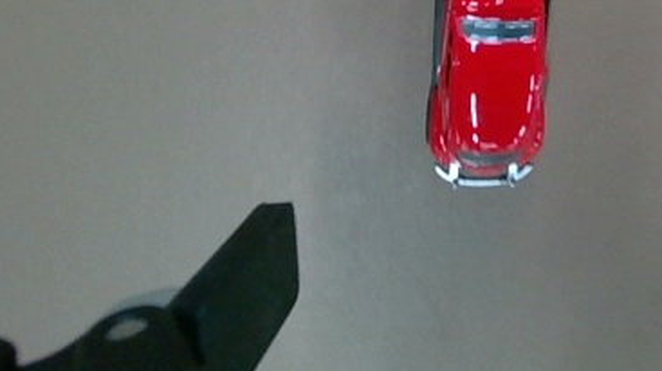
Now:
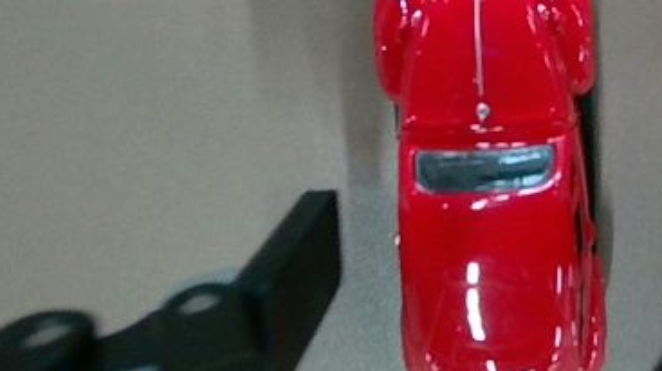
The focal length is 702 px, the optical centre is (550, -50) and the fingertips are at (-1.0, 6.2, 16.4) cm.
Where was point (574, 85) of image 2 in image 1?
out of view
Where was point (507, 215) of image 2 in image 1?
[507, 55]
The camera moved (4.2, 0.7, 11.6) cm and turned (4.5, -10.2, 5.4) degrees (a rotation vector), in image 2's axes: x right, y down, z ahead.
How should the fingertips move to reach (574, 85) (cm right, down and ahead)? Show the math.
Match in image 1: out of view, so can't triangulate
Depth ≈ 14.4 cm
Right of the camera = (x − centre x) × depth / focal length = (574 − 550) × 14.4 / 702 = 0.5 cm
Down from the camera = (y − centre y) × depth / focal length = (85 − (-50)) × 14.4 / 702 = 2.8 cm
From the fingertips = (right, down, depth) − fingertips = (0.5, 2.8, 14.4) − (-1.0, 6.2, 16.4) = (1.5, -3.4, -2.0) cm
Would closing now pinch that exact spot? no
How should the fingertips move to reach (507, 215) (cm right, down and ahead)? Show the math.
Match in image 1: (507, 55)
Lens distortion: small
Corrected for the turn = (507, 55) rotated by (-4.5, 10.2, -5.4) degrees = (646, 111)
Parallax in x = 646 − 507 = 139 px
Pixels from centre = 646 − 550 = 96 px
Depth = (focal length × move right − pixels from centre × move ahead) / parallax = (702 × 4.2 − 96 × 11.6) / 139 = (2948.4 − 1113.6) / 139 = 1834.8 / 139 = 13.2 cm
Right of the camera = (x − centre x) × depth / focal length = (507 − 550) × 13.2 / 702 = -0.8 cm
Down from the camera = (y − centre y) × depth / focal length = (215 − (-50)) × 13.2 / 702 = 5.0 cm
From the fingertips = (right, down, depth) − fingertips = (-0.8, 5.0, 13.2) − (-1.0, 6.2, 16.4) = (0.2, -1.2, -3.2) cm
Would closing now pinch that exact spot? maybe
